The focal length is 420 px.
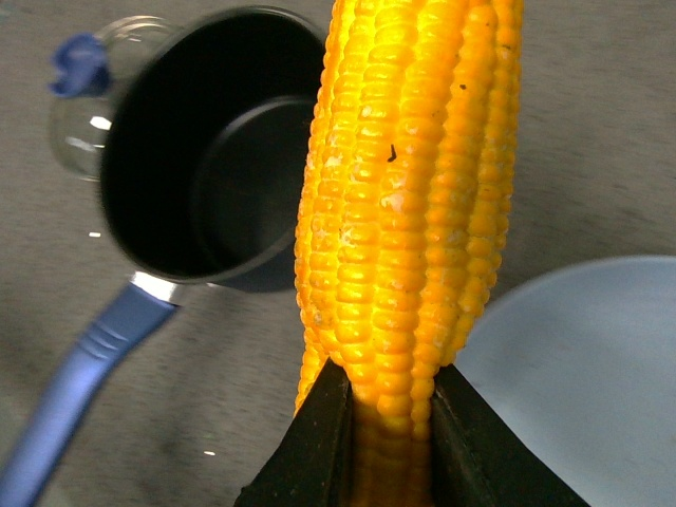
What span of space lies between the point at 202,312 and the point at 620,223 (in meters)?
0.277

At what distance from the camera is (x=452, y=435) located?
69 millimetres

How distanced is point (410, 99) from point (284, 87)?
0.826ft

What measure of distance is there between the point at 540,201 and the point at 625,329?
0.083 m

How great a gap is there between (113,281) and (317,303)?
0.323 metres

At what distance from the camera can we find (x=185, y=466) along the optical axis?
29.2cm

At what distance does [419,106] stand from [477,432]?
0.059 metres

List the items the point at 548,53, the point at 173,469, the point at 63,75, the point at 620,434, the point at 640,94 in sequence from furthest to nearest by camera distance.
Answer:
the point at 63,75
the point at 173,469
the point at 548,53
the point at 640,94
the point at 620,434

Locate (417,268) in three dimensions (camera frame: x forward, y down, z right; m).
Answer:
(0.079, 0.002, 0.015)

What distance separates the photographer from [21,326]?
1.247 ft

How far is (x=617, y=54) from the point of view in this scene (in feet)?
0.824

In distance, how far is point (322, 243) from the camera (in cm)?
8.7

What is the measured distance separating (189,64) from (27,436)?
0.240m

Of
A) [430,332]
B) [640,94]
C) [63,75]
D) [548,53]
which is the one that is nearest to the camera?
[430,332]

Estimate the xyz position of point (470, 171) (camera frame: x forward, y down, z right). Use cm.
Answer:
(8.2, -1.7, 2.6)

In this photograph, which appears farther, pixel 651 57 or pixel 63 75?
pixel 63 75

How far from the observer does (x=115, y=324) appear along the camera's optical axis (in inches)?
8.90

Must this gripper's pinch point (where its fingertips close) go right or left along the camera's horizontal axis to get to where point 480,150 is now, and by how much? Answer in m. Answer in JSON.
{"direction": "right", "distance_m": 0.020}

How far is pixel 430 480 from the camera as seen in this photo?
0.080 m

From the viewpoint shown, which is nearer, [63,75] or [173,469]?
[173,469]

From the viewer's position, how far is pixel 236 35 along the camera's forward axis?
0.857 ft

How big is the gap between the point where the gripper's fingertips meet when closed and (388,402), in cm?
2.3

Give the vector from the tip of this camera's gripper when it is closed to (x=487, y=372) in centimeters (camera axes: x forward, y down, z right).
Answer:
(12.0, 3.7, 7.0)

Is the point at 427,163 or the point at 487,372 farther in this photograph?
the point at 487,372

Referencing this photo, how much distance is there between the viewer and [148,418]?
311 mm

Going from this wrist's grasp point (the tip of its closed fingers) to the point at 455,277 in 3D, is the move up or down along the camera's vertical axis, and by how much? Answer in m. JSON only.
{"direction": "up", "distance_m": 0.019}

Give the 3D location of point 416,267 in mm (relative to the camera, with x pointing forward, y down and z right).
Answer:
(79, 2, 15)
